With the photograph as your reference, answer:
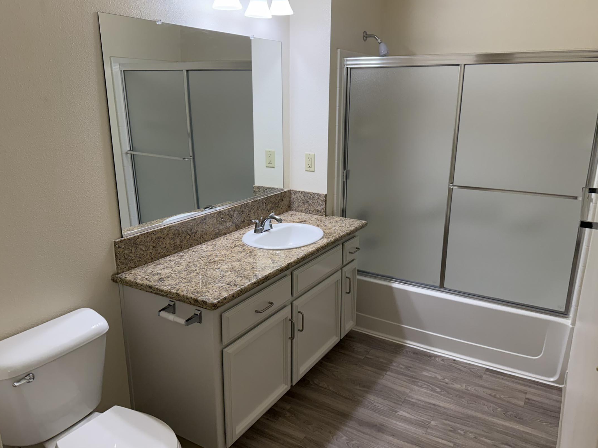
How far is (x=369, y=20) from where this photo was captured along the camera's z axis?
3.01 metres

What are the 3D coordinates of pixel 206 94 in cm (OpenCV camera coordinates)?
(-45, -64, 225)

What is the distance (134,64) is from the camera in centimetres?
189

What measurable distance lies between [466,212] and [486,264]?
0.33 m

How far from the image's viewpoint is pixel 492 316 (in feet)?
8.71

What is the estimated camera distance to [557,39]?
266 centimetres

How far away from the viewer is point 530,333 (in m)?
2.56

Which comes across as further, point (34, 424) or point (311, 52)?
point (311, 52)

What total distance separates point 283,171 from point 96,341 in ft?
5.15

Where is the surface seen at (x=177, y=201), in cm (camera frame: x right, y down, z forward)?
(-57, -10, 215)

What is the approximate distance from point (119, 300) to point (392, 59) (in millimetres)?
1987

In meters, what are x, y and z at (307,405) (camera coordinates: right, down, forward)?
(0.04, 0.94, 2.37)

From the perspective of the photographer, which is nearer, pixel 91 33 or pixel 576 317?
pixel 91 33

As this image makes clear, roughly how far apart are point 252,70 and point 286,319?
1361 mm

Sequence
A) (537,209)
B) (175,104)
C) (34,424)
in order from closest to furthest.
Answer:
(34,424)
(175,104)
(537,209)

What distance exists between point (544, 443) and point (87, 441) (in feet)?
6.43

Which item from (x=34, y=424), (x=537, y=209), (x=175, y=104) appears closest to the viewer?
(x=34, y=424)

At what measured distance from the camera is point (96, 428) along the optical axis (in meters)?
1.58

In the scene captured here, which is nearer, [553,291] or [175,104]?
[175,104]

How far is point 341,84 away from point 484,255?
136cm

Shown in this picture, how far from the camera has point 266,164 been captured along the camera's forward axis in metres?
2.74

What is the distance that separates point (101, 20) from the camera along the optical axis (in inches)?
68.0

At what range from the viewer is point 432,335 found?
113 inches
